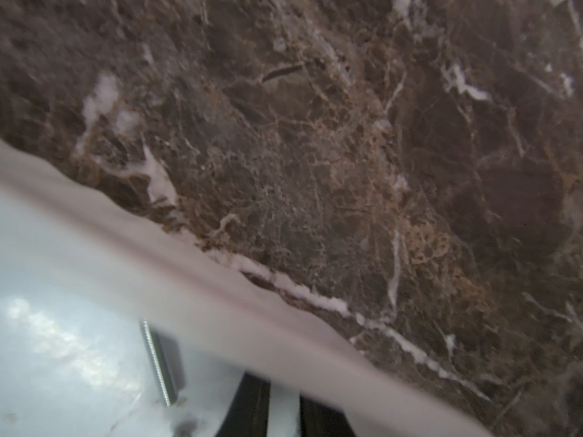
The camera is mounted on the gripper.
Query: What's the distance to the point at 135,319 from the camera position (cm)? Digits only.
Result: 8.4
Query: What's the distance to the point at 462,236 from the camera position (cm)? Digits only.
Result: 12.7
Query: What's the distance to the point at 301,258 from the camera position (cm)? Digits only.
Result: 10.3
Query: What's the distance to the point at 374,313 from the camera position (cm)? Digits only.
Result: 11.5
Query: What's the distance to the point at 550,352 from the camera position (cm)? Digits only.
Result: 15.4
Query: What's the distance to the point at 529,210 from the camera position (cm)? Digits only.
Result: 13.9
